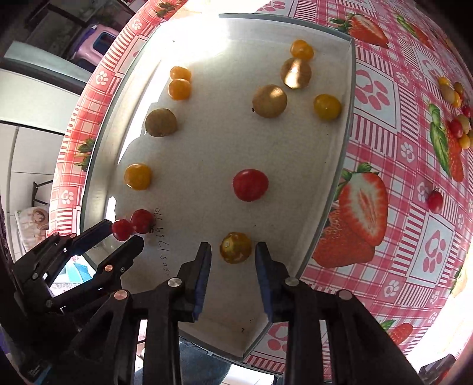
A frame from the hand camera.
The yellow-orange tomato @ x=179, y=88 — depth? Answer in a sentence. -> The yellow-orange tomato @ x=179, y=88 sits about 13.5 cm away.
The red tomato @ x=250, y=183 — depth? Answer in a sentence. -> The red tomato @ x=250, y=183 sits about 11.8 cm away.
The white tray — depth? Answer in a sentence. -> The white tray sits about 13.7 cm away.
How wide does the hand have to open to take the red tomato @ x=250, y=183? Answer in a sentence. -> I'd say 2.4 cm.
